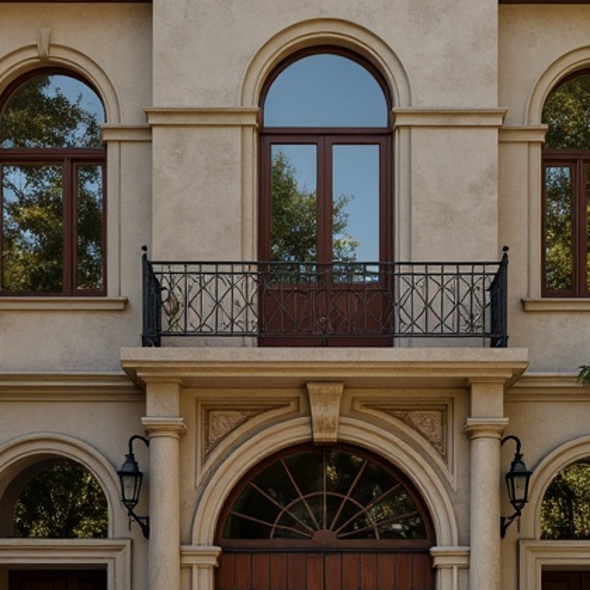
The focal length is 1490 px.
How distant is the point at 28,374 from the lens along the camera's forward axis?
16.2 m

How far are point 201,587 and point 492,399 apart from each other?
12.0 ft

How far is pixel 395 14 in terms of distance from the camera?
1629 cm

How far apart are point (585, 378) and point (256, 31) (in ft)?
17.1

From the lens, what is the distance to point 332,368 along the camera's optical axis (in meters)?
15.5

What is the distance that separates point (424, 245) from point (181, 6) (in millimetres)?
3739

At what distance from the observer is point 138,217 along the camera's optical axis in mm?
16659

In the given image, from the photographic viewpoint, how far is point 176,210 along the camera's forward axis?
16132mm

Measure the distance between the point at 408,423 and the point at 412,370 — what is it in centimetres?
89

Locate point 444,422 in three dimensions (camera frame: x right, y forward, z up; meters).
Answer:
(1.62, 16.10, -1.37)

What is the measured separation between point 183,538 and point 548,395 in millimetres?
4262

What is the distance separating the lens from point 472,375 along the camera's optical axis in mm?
15502

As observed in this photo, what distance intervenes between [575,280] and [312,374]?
336 cm

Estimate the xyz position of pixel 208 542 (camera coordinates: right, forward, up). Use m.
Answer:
(-0.92, 16.02, -2.64)

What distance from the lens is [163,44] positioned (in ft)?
53.4

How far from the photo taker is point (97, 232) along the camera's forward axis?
16893 mm

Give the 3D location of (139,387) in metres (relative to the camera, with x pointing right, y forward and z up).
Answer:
(-1.67, 16.17, -0.99)

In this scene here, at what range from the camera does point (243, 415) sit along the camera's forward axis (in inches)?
638
